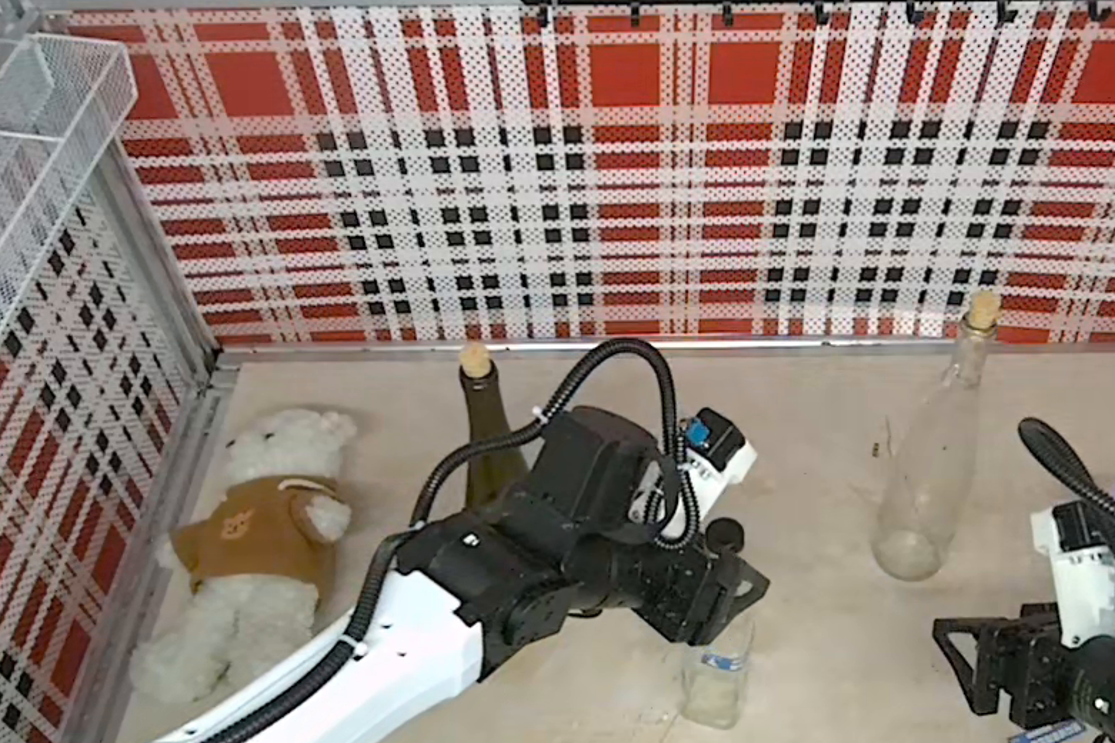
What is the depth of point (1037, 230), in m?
1.173
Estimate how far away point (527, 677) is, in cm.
96.5
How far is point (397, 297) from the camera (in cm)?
124.1
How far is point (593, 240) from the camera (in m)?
1.180
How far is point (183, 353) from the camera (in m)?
1.232
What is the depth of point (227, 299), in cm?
122.4
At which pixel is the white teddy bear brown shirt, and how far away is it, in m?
(254, 566), 0.972 m
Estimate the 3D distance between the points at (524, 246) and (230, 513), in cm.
43.1
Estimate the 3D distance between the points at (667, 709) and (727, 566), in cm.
29.7
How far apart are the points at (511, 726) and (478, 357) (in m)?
0.369
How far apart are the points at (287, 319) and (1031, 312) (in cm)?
89.5
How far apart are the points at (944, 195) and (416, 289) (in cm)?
60.8
